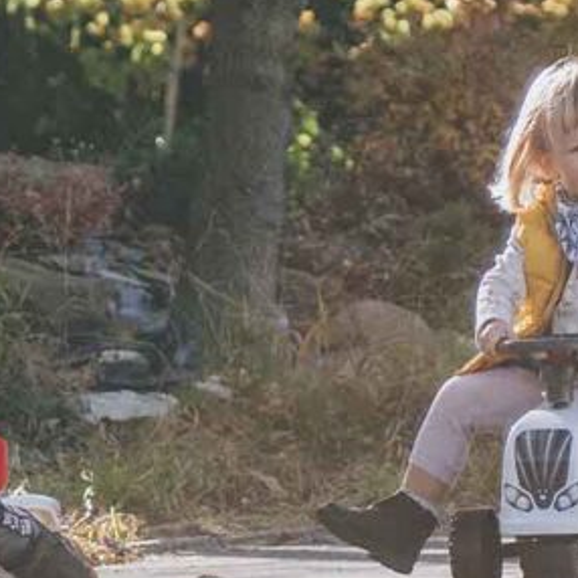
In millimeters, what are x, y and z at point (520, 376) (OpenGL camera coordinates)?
(583, -222, -8053)

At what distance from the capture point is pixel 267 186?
615 inches

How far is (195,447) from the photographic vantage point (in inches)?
486

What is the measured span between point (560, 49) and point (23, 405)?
9729 mm

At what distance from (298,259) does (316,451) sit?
6882mm

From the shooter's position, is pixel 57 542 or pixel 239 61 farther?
pixel 239 61

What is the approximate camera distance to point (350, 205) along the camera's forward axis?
2093cm

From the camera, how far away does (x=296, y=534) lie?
11563mm

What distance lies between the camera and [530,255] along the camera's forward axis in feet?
26.5

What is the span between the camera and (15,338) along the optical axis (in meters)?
13.5

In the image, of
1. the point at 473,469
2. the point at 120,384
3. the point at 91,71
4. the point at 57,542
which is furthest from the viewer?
the point at 91,71

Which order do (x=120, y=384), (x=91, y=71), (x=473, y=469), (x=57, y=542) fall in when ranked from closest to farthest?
(x=57, y=542), (x=473, y=469), (x=120, y=384), (x=91, y=71)

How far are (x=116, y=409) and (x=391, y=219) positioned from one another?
7294 mm

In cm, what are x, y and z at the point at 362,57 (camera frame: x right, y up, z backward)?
(50, 158, -2182)

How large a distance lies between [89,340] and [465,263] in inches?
164

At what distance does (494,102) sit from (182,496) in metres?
9.08

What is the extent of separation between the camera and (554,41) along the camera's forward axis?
2195 cm

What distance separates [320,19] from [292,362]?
32.3ft

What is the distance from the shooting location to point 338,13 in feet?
75.9

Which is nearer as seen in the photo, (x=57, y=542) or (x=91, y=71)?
(x=57, y=542)

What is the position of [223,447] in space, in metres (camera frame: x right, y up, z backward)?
(-0.25, -0.62, -12.38)

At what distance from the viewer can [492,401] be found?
803 cm
